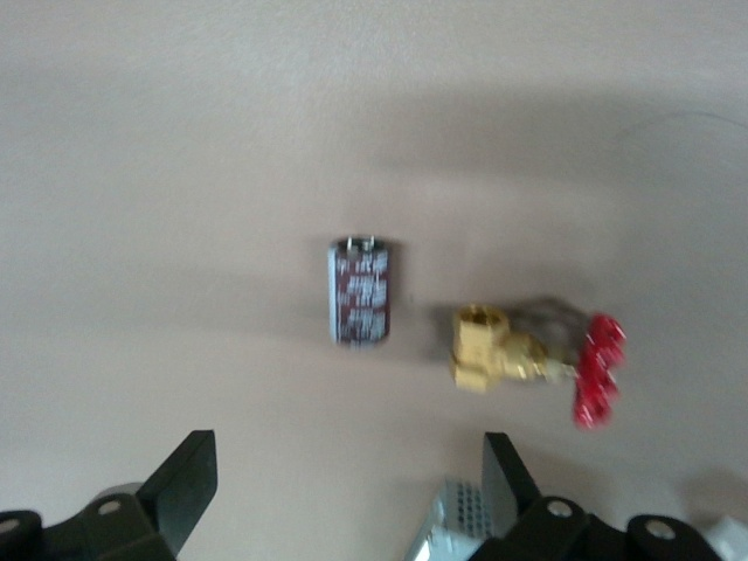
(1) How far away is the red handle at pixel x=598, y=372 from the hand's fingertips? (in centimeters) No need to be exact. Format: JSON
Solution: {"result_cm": 11}
